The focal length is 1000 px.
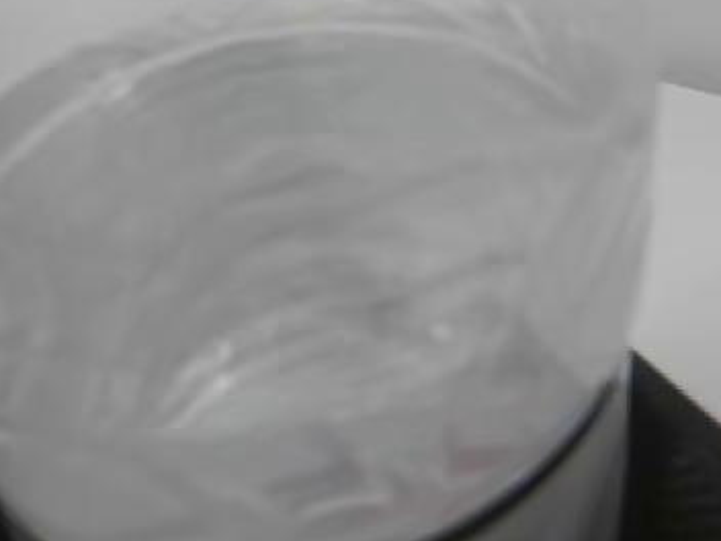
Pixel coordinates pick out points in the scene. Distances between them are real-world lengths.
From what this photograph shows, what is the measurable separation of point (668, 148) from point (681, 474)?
286 mm

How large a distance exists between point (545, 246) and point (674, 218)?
47mm

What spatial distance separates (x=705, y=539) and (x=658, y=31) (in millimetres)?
347

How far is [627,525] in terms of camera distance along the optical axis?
103 mm

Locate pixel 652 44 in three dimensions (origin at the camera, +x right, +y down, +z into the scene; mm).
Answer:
(117, -91, 401)

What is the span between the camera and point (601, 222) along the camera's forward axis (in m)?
0.316

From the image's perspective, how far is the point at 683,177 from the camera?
0.342 m

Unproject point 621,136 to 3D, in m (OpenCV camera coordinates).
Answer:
(0.092, -0.048, 0.354)

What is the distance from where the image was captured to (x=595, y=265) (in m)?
0.300

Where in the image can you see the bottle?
[304,251]

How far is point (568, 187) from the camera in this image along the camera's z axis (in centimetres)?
32.8

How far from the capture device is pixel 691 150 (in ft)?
1.166

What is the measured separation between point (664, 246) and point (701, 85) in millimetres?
121

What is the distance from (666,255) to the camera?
0.306 meters

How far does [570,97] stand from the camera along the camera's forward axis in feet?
1.221
